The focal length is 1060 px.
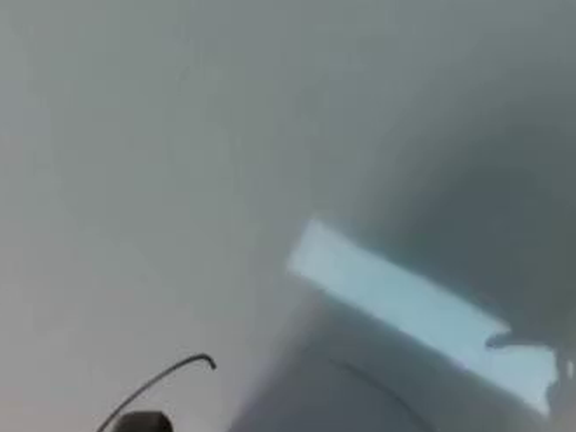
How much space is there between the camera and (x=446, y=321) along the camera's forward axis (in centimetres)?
32.3

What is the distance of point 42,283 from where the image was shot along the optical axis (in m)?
0.312

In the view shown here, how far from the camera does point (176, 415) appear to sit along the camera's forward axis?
31.0 centimetres

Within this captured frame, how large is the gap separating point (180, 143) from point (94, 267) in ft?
0.149

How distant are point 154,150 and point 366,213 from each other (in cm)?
6.7

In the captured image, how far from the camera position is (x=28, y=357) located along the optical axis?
0.308 m

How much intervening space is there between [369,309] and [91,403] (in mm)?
86

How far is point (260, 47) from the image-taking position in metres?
0.331

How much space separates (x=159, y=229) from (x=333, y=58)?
76 mm

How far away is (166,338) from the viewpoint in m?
0.313

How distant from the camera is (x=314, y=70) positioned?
0.332 m

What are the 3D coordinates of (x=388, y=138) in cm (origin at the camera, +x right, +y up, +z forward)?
(3.1, 2.4, 33.1)

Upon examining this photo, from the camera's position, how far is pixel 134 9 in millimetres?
329

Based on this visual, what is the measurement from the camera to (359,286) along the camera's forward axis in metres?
0.322

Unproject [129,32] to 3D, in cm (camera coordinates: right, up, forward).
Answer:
(-4.9, 5.7, 32.7)

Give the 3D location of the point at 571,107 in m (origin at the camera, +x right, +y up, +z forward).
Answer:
(0.088, 0.034, 0.339)

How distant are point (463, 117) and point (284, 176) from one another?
0.194 feet

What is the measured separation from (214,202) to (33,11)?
82 millimetres
